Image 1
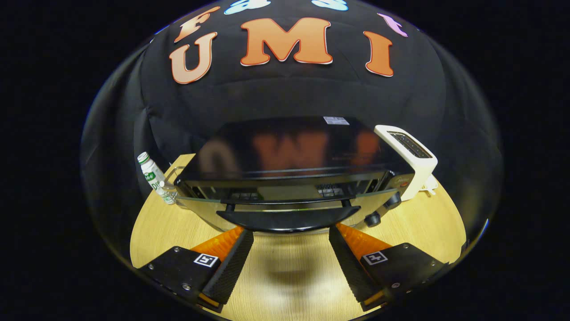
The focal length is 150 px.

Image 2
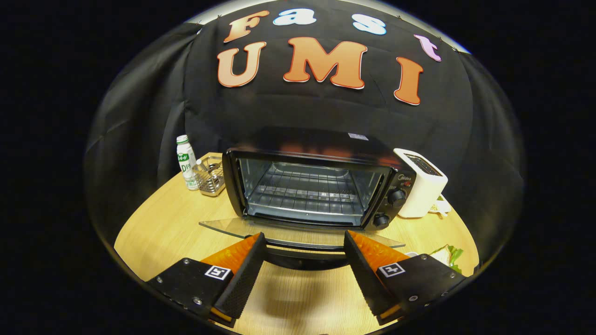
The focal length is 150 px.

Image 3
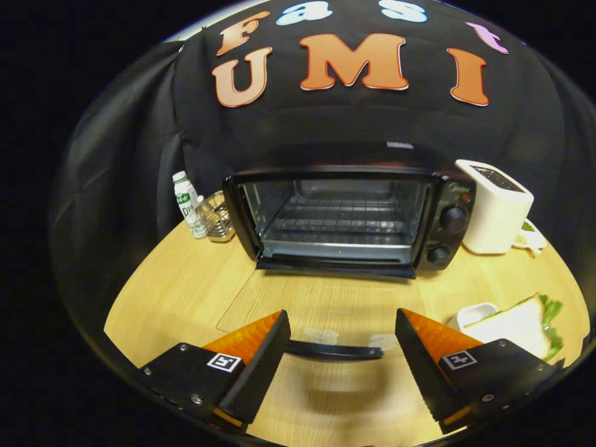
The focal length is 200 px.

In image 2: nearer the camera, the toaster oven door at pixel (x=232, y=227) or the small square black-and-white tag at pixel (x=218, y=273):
The small square black-and-white tag
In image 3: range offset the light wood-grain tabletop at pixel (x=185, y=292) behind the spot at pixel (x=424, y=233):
10cm
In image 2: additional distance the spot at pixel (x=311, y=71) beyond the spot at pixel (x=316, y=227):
22cm
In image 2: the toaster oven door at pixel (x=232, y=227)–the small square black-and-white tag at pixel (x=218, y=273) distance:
26cm
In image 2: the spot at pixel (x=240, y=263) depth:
8cm
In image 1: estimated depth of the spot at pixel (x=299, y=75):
45cm
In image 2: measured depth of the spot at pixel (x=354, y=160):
22cm
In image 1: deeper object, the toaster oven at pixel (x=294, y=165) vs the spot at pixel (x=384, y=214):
The spot at pixel (x=384, y=214)
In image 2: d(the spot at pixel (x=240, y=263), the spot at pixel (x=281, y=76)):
73cm
